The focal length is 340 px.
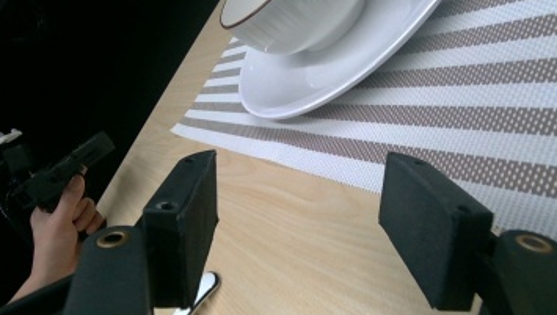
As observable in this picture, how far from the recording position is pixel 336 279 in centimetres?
15.7

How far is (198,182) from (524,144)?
11.8 cm

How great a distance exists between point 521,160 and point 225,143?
0.748 feet

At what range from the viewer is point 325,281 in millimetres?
161

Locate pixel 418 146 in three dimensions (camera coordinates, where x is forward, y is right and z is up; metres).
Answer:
(0.160, 0.064, 0.005)

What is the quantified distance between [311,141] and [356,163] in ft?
0.146

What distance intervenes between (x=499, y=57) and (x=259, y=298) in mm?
165

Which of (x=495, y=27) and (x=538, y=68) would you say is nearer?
(x=538, y=68)

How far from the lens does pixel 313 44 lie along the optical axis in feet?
0.756

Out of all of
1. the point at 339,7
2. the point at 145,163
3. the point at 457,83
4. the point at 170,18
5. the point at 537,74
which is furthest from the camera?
the point at 170,18

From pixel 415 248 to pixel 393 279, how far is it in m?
0.061

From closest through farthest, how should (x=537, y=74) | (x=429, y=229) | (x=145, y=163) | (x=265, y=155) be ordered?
(x=429, y=229) < (x=537, y=74) < (x=265, y=155) < (x=145, y=163)

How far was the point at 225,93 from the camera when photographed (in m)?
0.367

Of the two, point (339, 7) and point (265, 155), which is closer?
point (339, 7)

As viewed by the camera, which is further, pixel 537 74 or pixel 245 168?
pixel 245 168

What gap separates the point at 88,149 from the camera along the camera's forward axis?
38.8cm

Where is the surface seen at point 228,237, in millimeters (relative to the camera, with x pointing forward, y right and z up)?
(234, -35, -55)

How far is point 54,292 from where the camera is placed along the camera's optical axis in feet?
0.210

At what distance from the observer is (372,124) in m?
0.187

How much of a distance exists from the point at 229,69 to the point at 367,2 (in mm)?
193

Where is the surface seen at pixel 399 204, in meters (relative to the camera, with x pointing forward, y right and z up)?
(0.093, 0.032, -0.013)

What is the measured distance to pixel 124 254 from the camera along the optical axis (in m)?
0.062

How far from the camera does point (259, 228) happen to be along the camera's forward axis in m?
0.215
